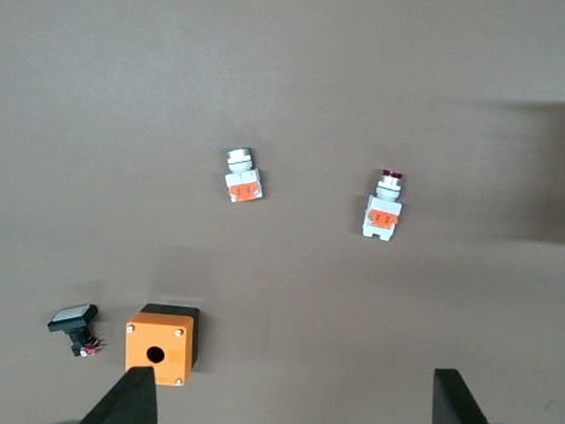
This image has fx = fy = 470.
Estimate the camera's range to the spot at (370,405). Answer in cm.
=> 63
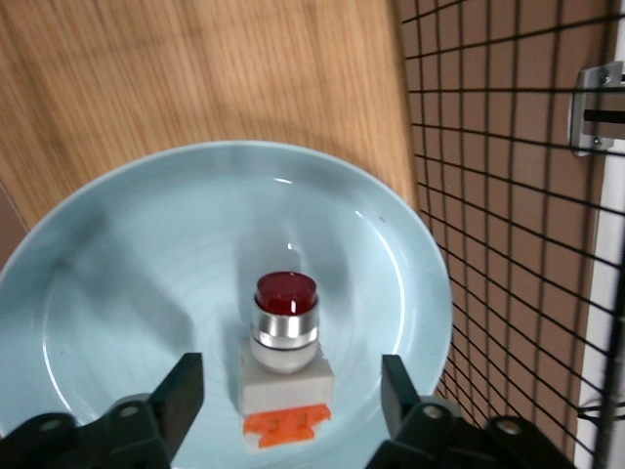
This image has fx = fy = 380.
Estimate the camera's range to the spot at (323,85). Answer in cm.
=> 14
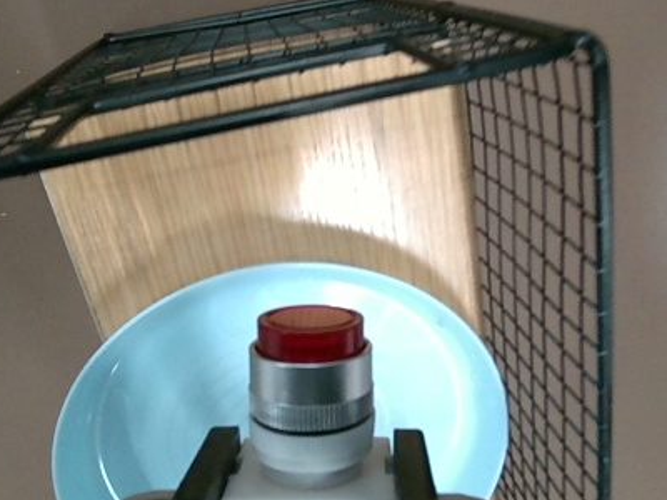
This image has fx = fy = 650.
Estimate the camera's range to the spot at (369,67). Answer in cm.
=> 22
